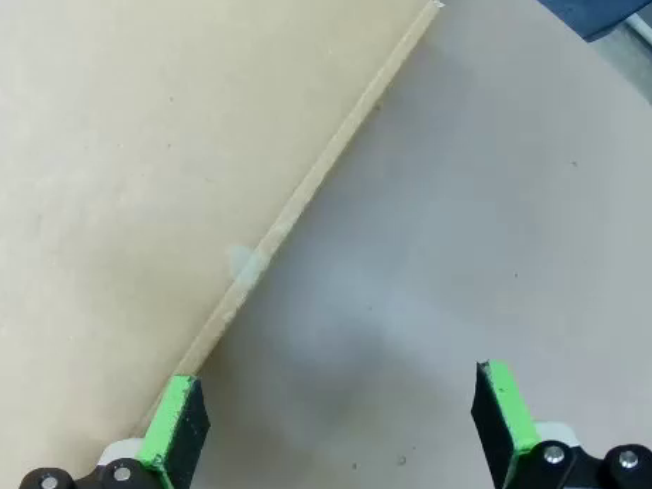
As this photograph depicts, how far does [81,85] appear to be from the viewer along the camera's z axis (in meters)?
0.128

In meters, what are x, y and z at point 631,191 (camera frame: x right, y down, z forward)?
(0.204, -0.034, 0.299)

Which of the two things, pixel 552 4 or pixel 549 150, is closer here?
pixel 549 150

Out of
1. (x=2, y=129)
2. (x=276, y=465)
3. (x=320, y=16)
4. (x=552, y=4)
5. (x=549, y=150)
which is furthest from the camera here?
(x=552, y=4)

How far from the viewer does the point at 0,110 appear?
12.0 centimetres

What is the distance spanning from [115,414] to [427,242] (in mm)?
188

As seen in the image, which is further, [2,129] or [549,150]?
[549,150]

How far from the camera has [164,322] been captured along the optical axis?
0.463 ft

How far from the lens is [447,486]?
10.10 inches

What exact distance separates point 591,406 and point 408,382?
0.406 feet

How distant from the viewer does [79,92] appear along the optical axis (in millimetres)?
128

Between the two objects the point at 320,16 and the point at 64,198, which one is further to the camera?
the point at 320,16

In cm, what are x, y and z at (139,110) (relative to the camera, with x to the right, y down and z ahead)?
(-5.3, -3.8, 13.6)

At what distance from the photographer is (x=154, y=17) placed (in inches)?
5.33

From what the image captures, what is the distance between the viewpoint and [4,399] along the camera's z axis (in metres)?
0.122

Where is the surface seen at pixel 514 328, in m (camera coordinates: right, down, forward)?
(0.106, 0.048, 0.274)

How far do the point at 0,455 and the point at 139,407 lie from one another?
0.155 ft

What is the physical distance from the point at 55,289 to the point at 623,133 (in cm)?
34.2

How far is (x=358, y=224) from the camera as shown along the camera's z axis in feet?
0.883

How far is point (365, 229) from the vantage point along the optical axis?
26.9 cm

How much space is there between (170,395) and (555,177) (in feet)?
0.843

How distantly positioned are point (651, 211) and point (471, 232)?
14.3 centimetres

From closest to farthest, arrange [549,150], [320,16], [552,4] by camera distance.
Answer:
[320,16] < [549,150] < [552,4]
